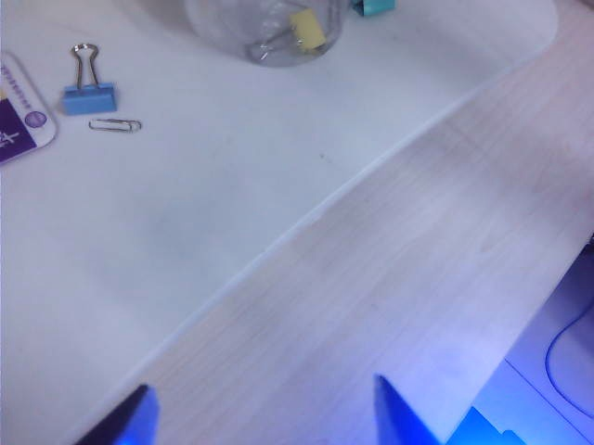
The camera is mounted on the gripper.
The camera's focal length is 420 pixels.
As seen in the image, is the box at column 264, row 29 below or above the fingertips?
above
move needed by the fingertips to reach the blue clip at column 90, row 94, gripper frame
left by 11.2 centimeters; up by 2.8 centimeters; forward by 17.6 centimeters
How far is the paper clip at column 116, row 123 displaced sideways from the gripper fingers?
left by 9.9 centimeters
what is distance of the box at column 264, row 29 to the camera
28.1 centimeters
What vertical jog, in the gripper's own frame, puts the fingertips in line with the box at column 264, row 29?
up by 5.6 centimeters
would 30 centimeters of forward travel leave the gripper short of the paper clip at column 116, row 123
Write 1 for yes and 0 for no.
0
